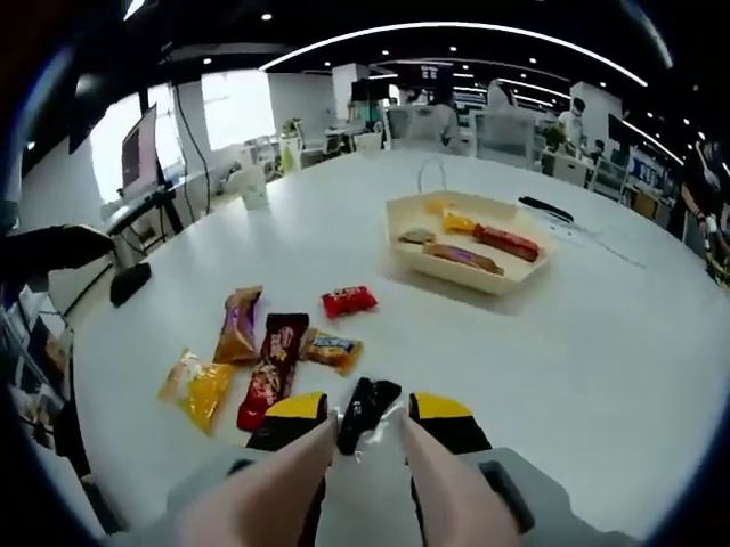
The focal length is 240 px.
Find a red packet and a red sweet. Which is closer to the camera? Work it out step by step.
Red packet: at (272, 375), depth ≈ 13.9 cm
Red sweet: at (354, 299), depth ≈ 19.3 cm
Compare the depths: 13.9 < 19.3
Closer to the camera: red packet
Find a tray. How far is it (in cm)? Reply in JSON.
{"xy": [406, 211], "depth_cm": 30.8}
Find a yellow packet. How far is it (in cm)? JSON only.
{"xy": [196, 384], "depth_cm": 12.4}
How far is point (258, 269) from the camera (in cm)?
25.8
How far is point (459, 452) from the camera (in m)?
0.060
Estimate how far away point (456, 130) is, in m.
1.627
